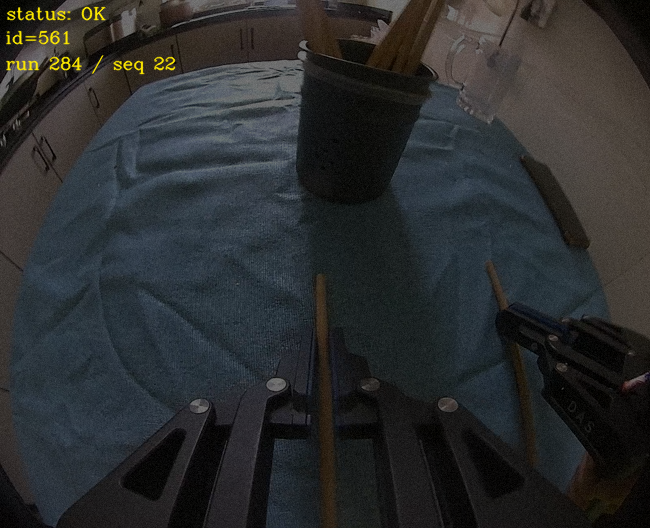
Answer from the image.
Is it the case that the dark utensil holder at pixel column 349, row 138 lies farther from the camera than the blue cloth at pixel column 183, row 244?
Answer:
no
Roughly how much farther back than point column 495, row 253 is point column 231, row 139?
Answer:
around 27 mm
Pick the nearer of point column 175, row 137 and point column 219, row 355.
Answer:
point column 219, row 355
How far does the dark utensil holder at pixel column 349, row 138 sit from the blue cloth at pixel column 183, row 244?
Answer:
around 122 mm
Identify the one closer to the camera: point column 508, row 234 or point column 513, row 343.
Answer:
point column 513, row 343
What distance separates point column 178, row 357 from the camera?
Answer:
around 114 mm
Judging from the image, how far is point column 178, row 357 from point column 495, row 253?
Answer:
around 238 mm
